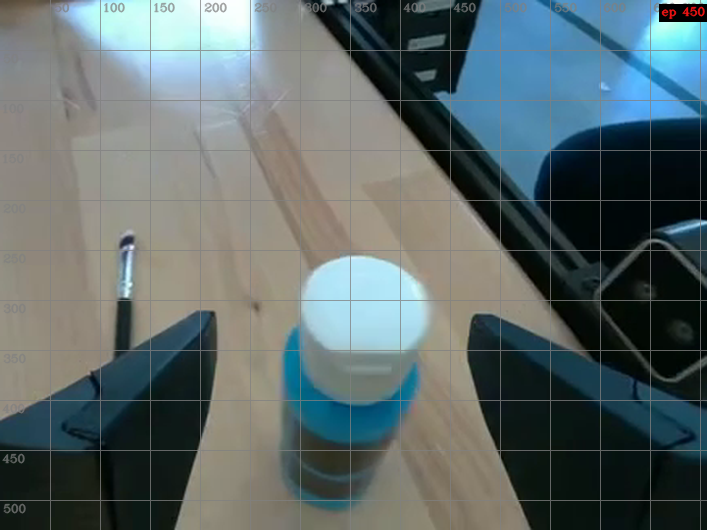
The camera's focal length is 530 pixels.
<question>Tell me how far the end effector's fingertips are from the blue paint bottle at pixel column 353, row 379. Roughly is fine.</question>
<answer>~9 millimeters</answer>
